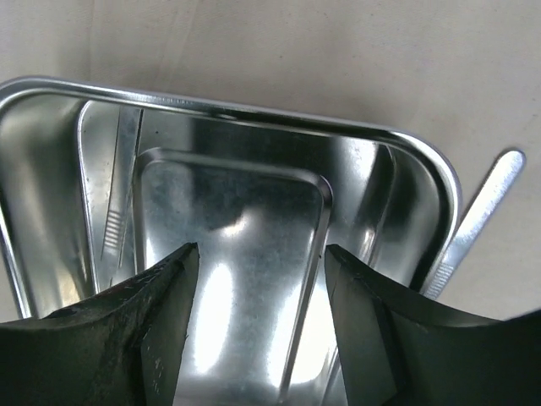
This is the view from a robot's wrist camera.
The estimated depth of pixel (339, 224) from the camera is 15.8 cm.
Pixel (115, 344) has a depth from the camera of 6.7 cm.
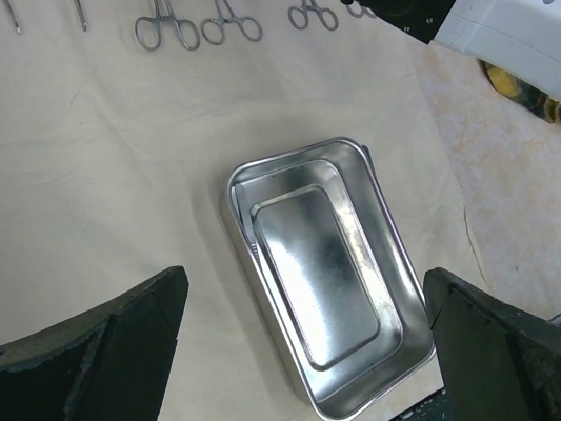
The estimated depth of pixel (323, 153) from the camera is 42.8 cm.
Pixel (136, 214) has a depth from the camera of 35.3 cm.
